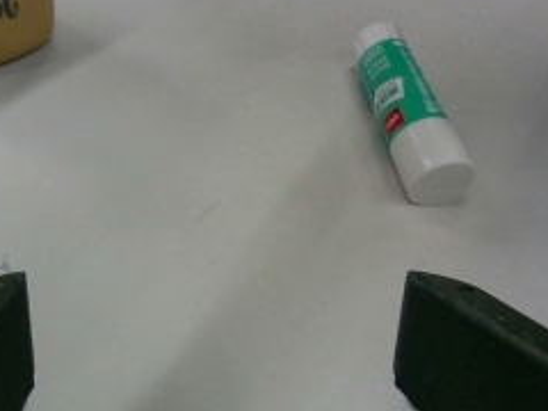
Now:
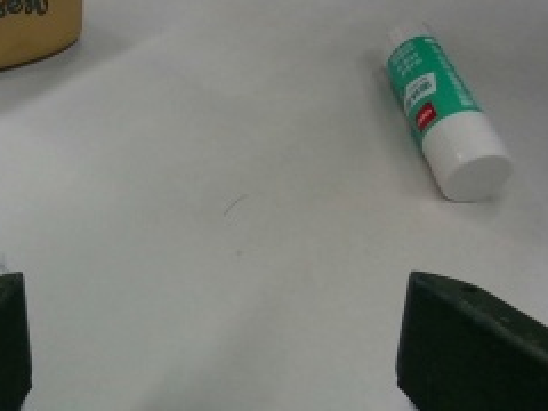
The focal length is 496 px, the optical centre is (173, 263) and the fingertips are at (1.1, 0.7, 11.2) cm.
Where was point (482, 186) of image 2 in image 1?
[446, 190]
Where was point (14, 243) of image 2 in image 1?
out of view
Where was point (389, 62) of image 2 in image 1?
[359, 64]
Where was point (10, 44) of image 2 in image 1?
out of view
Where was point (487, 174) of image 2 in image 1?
[451, 180]
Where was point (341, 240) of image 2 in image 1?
[312, 245]
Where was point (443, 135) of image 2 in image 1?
[410, 141]
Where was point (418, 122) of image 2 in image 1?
[387, 126]
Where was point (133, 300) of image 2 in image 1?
[116, 305]
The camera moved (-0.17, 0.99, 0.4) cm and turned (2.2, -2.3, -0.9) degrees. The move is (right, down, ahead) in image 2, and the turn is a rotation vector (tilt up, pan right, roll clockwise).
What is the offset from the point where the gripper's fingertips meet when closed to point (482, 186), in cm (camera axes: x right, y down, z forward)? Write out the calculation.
In image 1: (446, 190)
Lens distortion: small
With the camera's turn undone = (446, 190) rotated by (-2.2, 2.3, 0.9) degrees = (472, 212)
Disparity in y = 212 - 186 = 26 px
Pixels from centre = 212 - 263 = -51 px
Depth = (focal length * move down - pixels from centre * move ahead) / disparity = (496 * 0.99 - (-51) * 0.4) / 26 = (491.04 - (-20.4)) / 26 = 511.44 / 26 = 19.7 cm
Right of the camera = (x - centre x) * depth / focal length = (482 - 173) * 19.7 / 496 = 12.3 cm
Down from the camera = (y - centre y) * depth / focal length = (186 - 263) * 19.7 / 496 = -3.1 cm
From the fingertips = (right, down, depth) - fingertips = (12.3, -3.1, 19.7) - (1.1, 0.7, 11.2) = (11.2, -3.8, 8.5) cm
Between the fingers? no
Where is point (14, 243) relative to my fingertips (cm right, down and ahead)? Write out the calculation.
In image 1: out of view, so can't triangulate
Depth ≈ 17.5 cm
Right of the camera = (x - centre x) * depth / focal length = (14 - 173) * 17.5 / 496 = -5.6 cm
Down from the camera = (y - centre y) * depth / focal length = (243 - 263) * 17.5 / 496 = -0.7 cm
From the fingertips = (right, down, depth) - fingertips = (-5.6, -0.7, 17.5) - (1.1, 0.7, 11.2) = (-6.7, -1.4, 6.3) cm
Between the fingers? no
